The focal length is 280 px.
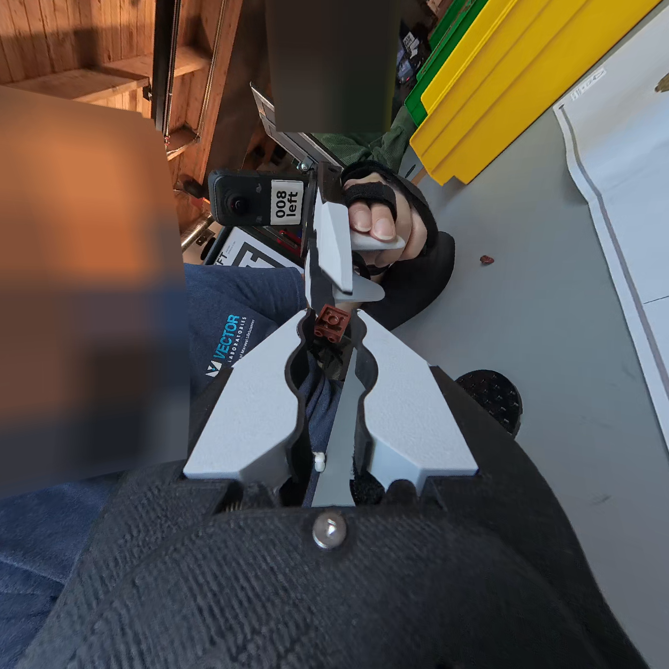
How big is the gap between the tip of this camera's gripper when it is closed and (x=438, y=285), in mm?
191

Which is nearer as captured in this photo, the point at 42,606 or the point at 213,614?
the point at 213,614

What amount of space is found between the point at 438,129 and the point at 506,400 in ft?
1.08

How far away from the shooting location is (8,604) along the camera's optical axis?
0.706 feet

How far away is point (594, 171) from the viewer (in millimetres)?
192

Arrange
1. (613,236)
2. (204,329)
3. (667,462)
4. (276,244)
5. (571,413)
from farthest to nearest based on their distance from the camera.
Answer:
(276,244)
(204,329)
(613,236)
(571,413)
(667,462)

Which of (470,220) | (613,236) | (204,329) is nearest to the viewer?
(613,236)

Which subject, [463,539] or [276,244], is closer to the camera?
[463,539]

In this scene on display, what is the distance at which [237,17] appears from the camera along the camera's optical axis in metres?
3.76

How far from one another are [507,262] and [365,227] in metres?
0.14

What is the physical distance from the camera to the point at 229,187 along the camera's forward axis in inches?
9.04

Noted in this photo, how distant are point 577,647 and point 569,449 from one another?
0.413 feet

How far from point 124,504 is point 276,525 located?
0.109 ft

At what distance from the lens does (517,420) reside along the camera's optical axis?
0.527ft

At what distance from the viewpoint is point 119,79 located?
2953 millimetres

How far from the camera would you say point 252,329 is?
40.0 cm

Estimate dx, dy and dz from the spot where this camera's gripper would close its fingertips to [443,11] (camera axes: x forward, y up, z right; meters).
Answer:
(3.666, 4.385, 1.479)

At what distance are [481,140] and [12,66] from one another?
12.741 feet

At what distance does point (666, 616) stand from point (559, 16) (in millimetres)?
425

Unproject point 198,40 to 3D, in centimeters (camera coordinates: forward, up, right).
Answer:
(403.5, 422.0, -196.1)

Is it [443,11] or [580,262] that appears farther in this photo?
[443,11]

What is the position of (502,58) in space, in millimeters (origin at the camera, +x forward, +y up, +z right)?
(282, 277, 168)

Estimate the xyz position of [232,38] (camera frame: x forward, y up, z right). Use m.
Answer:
(3.928, 4.142, -1.421)

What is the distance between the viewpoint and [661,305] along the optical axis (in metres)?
0.13

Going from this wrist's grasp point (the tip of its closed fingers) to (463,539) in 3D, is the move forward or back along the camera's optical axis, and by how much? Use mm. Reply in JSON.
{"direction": "back", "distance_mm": 104}

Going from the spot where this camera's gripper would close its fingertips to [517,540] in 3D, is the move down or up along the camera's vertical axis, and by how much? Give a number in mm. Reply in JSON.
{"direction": "down", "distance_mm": 51}

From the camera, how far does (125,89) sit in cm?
295.5
